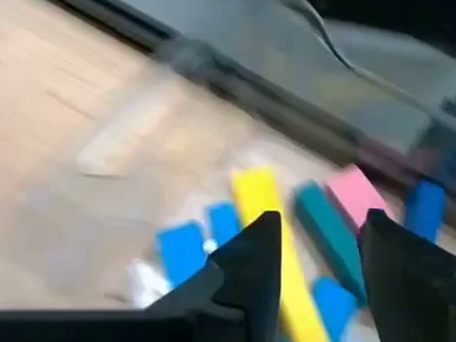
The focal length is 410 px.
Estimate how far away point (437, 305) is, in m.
0.06
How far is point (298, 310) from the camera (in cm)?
19.8
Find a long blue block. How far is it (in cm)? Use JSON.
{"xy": [180, 241], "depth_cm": 21.9}
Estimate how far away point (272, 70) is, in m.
0.28
